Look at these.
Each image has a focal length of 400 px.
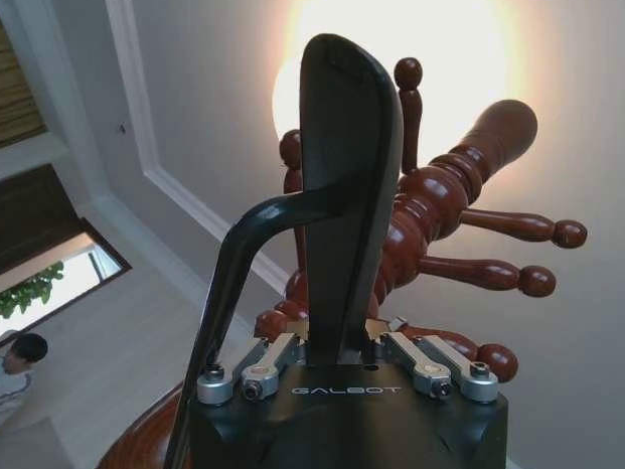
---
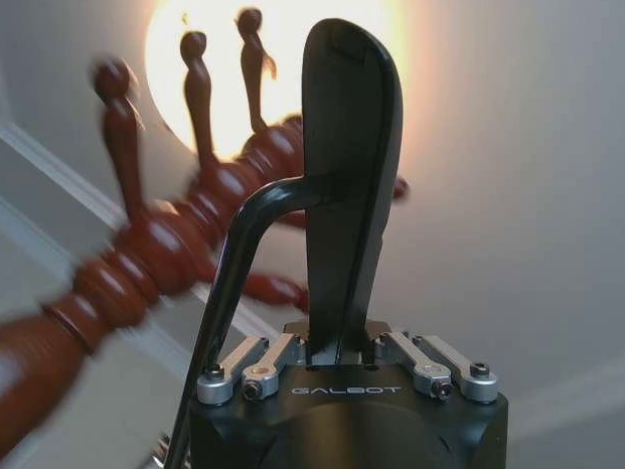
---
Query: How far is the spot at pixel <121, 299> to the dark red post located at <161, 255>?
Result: 0.04 meters
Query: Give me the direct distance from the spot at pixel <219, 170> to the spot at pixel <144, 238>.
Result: 0.10 meters
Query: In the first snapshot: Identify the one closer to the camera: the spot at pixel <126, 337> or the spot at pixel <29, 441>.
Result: The spot at pixel <29, 441>
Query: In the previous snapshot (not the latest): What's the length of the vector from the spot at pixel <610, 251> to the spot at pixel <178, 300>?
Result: 3.52 meters
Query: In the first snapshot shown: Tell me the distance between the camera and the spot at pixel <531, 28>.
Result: 1.07 meters
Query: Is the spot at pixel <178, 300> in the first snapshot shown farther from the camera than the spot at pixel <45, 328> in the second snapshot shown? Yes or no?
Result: Yes
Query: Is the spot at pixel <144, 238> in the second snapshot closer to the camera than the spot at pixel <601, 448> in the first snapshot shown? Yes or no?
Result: Yes
